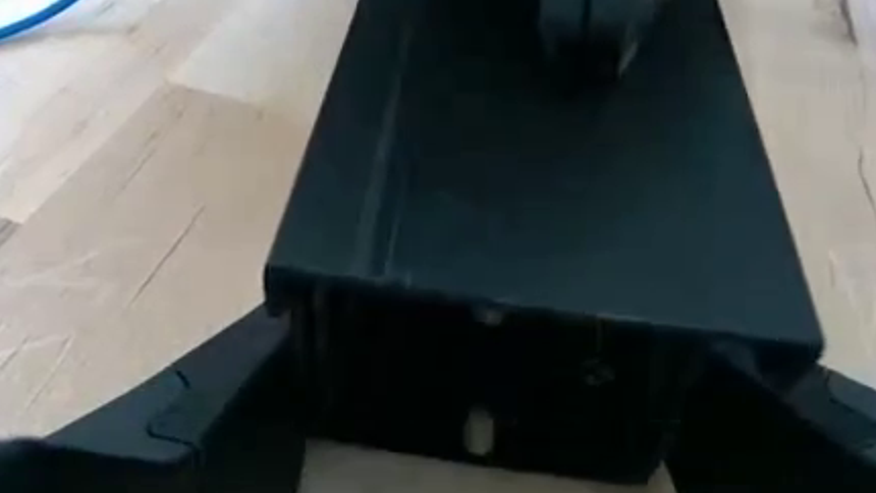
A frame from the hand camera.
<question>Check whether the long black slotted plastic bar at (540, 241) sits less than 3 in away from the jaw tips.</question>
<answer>yes</answer>
